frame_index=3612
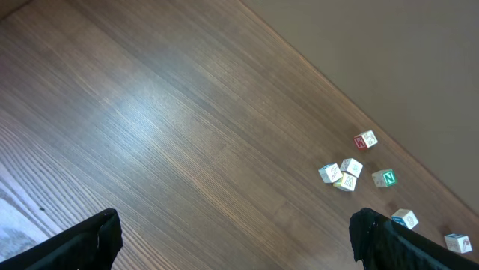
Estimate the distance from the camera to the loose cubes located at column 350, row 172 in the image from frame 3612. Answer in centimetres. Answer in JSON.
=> {"answer_cm": 50.0}
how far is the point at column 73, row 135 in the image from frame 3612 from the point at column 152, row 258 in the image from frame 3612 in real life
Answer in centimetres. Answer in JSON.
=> {"answer_cm": 26.1}
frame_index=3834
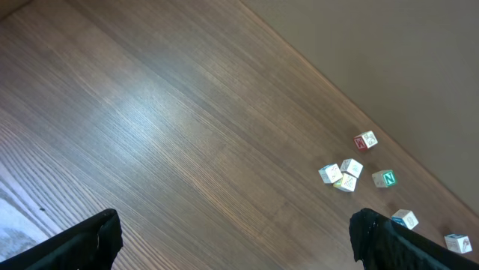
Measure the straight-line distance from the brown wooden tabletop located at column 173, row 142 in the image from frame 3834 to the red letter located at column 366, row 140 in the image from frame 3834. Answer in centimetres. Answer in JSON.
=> {"answer_cm": 40.7}
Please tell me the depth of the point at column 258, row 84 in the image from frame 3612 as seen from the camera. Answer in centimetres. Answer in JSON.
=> {"answer_cm": 53.5}
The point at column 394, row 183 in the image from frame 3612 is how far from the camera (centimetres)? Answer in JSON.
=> {"answer_cm": 51.3}
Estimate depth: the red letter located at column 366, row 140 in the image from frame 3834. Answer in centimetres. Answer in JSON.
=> {"answer_cm": 52.6}
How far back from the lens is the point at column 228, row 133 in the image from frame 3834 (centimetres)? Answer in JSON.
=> {"answer_cm": 49.6}
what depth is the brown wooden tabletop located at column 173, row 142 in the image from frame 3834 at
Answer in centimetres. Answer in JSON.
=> {"answer_cm": 46.8}
